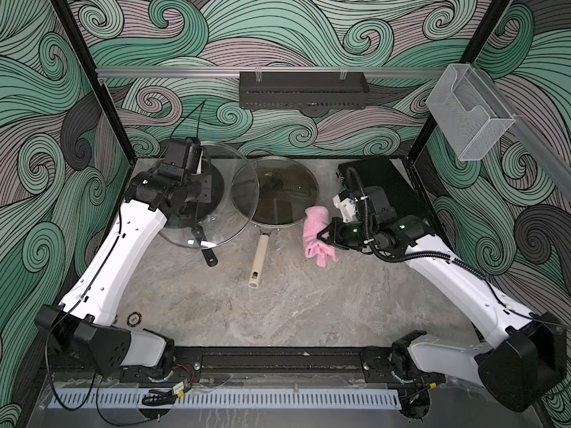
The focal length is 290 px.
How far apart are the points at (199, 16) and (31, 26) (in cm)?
42.3
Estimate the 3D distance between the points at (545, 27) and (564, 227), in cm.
47.2
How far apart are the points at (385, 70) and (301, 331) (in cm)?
85.0
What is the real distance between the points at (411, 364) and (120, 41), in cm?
115.2
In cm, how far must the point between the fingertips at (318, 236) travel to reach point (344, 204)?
11.4
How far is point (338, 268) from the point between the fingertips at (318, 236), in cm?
20.0
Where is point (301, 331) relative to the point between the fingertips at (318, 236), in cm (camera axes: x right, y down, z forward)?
-4.5, 26.7, 1.7
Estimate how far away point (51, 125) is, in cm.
80.7
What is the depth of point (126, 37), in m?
0.90
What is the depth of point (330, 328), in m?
0.81
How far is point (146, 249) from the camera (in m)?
0.48
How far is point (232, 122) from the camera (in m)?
1.16
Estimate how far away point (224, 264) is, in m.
0.94
